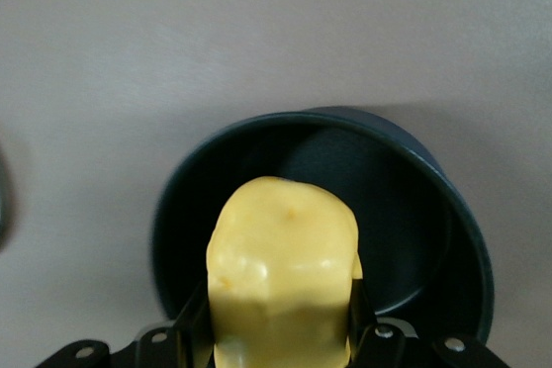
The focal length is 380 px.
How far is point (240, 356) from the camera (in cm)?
14.5
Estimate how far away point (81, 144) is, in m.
0.31
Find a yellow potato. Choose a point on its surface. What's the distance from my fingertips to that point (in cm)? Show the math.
Where the fingertips would meet: pixel (281, 298), depth: about 16.4 cm
Yellow potato: pixel (283, 261), depth: about 14.1 cm
Ahead = object depth - fingertip depth = 14.1 - 16.4 = -2.3 cm
Right of the fingertips: about 0.2 cm
Down from the fingertips: about -2.2 cm
Total distance = sqrt(ahead^2 + right^2 + down^2) = sqrt((-2.3)^2 + 0.2^2 + (-2.2)^2) = 3.2 cm
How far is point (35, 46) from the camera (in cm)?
29.7
